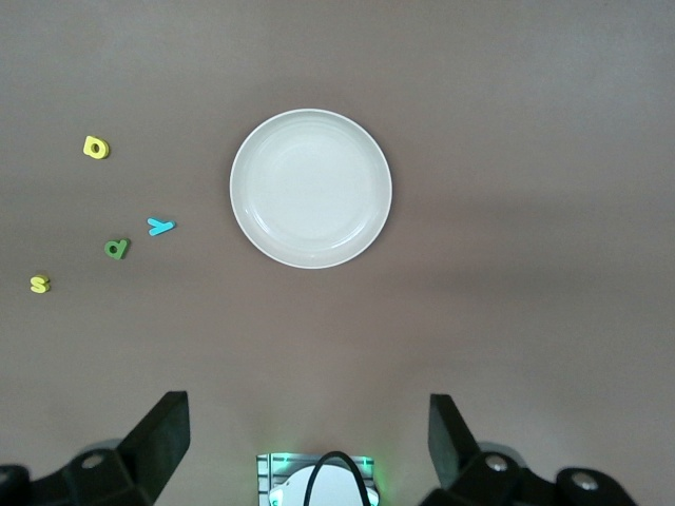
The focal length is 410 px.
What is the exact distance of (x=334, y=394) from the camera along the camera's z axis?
0.636 metres

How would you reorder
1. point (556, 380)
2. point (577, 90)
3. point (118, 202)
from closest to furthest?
point (577, 90) → point (118, 202) → point (556, 380)

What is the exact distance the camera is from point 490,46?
0.464 meters

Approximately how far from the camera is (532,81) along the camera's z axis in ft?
1.565

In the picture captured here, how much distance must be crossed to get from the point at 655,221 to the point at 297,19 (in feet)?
1.709

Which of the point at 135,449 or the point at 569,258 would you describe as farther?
the point at 569,258

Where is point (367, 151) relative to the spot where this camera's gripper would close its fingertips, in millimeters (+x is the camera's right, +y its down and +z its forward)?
(44, -184, 327)

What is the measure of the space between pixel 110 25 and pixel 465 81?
0.411 m

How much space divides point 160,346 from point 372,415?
1.131 feet

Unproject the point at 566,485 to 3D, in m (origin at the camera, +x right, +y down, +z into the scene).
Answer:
(0.053, 0.054, 0.095)

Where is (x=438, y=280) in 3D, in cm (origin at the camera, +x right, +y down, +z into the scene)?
(13.6, 3.6, 56.6)

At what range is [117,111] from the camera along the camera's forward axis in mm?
489

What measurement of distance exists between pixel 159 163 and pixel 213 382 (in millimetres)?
334

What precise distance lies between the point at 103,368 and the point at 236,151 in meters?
0.399

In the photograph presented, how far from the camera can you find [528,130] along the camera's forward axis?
49.6 centimetres

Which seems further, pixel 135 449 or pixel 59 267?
pixel 59 267

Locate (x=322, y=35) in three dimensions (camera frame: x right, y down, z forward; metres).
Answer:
(-0.020, -0.249, 0.460)

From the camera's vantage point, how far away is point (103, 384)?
63.0 centimetres

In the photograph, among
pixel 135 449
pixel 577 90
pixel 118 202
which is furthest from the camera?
pixel 118 202

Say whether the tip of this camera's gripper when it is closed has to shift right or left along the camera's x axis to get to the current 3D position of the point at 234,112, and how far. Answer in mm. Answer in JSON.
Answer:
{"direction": "left", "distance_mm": 116}

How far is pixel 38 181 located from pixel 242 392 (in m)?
0.405

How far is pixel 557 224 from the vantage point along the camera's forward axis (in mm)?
536

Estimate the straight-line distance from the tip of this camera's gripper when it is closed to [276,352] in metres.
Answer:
0.461

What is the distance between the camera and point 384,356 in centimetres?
61.1

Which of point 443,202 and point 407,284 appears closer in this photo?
point 443,202

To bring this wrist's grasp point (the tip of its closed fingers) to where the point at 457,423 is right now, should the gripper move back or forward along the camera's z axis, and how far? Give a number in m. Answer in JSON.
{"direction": "back", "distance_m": 0.039}

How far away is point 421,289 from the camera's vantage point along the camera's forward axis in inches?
22.49
